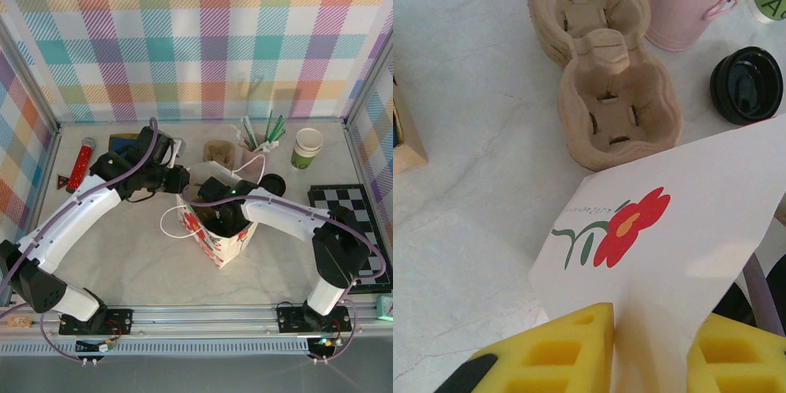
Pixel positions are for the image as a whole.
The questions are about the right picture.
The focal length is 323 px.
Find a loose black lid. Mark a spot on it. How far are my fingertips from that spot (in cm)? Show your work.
Where the fingertips would meet: at (639, 319), depth ≈ 9.3 cm
Loose black lid: at (747, 83), depth ≈ 40.3 cm
Ahead = object depth - fingertip depth = 40.3 - 9.3 = 31.0 cm
Right of the fingertips ≈ 13.9 cm
Down from the fingertips ≈ -17.8 cm
Distance = √(ahead² + right² + down²) = √(31.0² + 13.9² + (-17.8)²) = 38.4 cm
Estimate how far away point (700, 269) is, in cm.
7.9
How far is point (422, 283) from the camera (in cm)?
28.9
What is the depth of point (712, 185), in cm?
10.4
